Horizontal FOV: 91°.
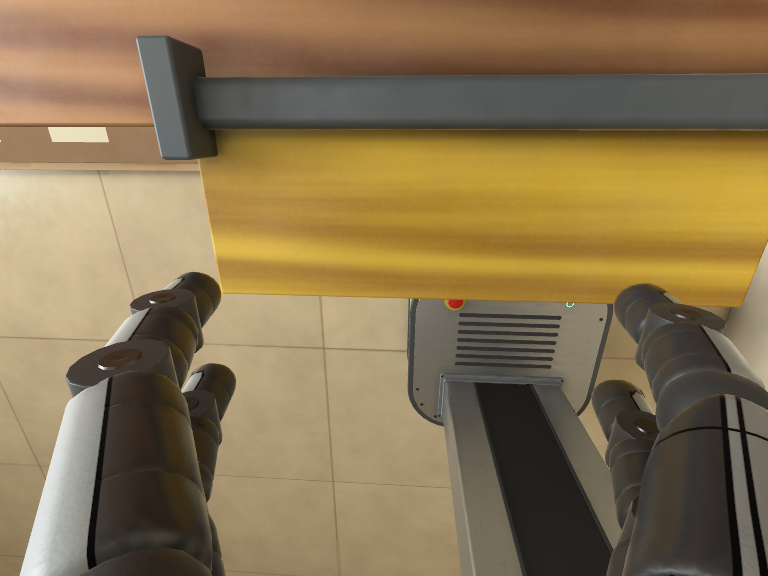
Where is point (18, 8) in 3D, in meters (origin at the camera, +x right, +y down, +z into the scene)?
(-0.200, -0.153, 0.204)

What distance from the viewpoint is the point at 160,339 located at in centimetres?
8.5

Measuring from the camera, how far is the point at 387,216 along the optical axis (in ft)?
0.71

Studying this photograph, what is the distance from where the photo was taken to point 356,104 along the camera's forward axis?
18.1cm

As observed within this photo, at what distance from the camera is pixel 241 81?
18.2 centimetres

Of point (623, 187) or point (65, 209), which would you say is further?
point (65, 209)

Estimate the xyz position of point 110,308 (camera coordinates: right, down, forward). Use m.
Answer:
(-0.883, 0.066, 1.209)

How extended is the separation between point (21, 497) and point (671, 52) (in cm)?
242.5

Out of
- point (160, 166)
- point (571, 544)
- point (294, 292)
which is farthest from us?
point (160, 166)

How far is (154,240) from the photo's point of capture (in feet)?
3.64

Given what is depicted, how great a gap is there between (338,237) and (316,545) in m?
1.80

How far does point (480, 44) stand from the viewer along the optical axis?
0.648 ft

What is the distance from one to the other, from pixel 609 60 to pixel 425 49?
0.317ft

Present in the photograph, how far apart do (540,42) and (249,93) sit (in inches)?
5.97

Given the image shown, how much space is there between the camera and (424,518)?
1.49 metres

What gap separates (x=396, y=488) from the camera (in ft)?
4.72

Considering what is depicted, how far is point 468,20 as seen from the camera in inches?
7.64

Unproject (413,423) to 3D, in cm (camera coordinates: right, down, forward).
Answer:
(10.3, 47.5, 131.3)

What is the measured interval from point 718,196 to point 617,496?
187mm

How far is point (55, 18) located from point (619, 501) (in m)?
0.33

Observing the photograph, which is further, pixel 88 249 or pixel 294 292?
pixel 88 249

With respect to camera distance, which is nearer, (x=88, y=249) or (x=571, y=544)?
(x=571, y=544)

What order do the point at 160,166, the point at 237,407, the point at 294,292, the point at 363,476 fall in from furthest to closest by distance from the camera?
1. the point at 363,476
2. the point at 237,407
3. the point at 160,166
4. the point at 294,292
